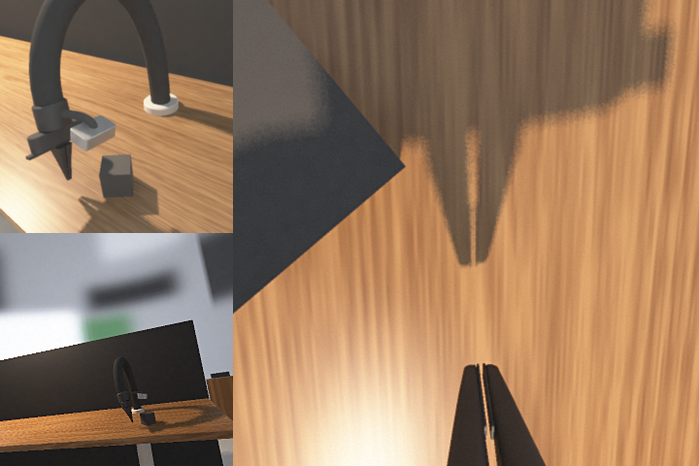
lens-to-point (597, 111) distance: 0.134 metres
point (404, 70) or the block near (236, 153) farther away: Point (404, 70)
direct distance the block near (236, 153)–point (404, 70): 0.070 metres
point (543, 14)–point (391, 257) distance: 0.098 metres
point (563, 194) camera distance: 0.137 metres
